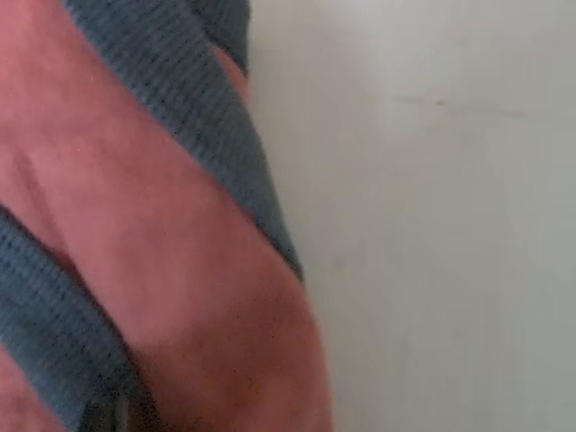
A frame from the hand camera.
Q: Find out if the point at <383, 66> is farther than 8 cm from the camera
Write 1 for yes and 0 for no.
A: 1
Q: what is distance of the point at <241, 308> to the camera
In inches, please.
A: 4 in
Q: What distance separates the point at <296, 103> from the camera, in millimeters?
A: 113 mm
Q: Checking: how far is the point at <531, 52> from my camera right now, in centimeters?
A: 11 cm
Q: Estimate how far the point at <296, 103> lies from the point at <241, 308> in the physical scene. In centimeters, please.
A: 4 cm
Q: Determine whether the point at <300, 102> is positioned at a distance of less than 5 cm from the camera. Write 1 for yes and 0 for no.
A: 0
